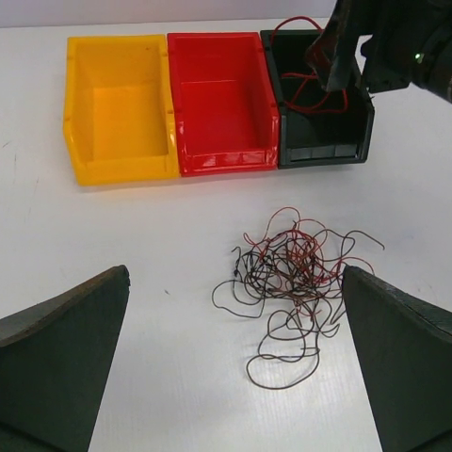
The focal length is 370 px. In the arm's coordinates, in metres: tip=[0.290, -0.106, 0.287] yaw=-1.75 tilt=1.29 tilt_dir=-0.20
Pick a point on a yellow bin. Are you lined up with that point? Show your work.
Yellow bin: at (120, 121)
Going straight down, the gripper lands at: (215, 350)
Gap right in the image: about -0.139 m
Gap up in the image: about 0.294 m
Image right, in the arm's axes = (cos(yaw), sin(yaw)) = (cos(-1.75), sin(-1.75)) = (-0.178, -0.984)
Image up, in the arm's axes = (-sin(yaw), cos(yaw)) = (0.984, -0.178)
Move = gap right * image right + gap up * image up = -0.139 * (-0.178, -0.984) + 0.294 * (0.984, -0.178) = (0.314, 0.084) m
Target = tip + move = (0.290, -0.106) + (0.314, 0.084) = (0.604, -0.022) m
Length of the move = sqrt(0.314^2 + 0.084^2) = 0.325 m
Lined up (within 0.02 m)? 0.325 >= 0.02, so no
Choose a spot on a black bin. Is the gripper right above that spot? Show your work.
Black bin: at (325, 138)
Going straight down, the gripper lands at: (215, 350)
Gap right in the image: about 0.143 m
Gap up in the image: about 0.278 m
Image right, in the arm's axes = (cos(yaw), sin(yaw)) = (cos(-1.75), sin(-1.75)) = (-0.178, -0.984)
Image up, in the arm's axes = (-sin(yaw), cos(yaw)) = (0.984, -0.178)
Move = gap right * image right + gap up * image up = 0.143 * (-0.178, -0.984) + 0.278 * (0.984, -0.178) = (0.248, -0.190) m
Target = tip + move = (0.290, -0.106) + (0.248, -0.190) = (0.538, -0.296) m
Length of the move = sqrt(0.248^2 + (-0.190)^2) = 0.312 m
Lined up (within 0.02 m)? 0.312 >= 0.02, so no
